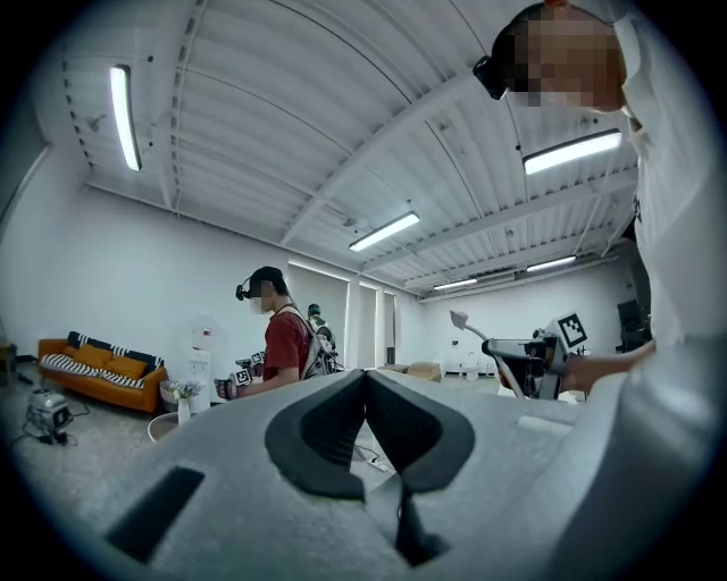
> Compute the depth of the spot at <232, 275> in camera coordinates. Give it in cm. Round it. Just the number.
235
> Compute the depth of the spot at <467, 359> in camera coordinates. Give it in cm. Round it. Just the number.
439
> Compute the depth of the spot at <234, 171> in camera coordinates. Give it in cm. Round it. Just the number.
154
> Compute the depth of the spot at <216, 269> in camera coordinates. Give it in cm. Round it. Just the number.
218
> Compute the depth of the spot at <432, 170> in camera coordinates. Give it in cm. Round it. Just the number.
162
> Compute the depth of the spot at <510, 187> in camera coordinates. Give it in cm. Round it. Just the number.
162
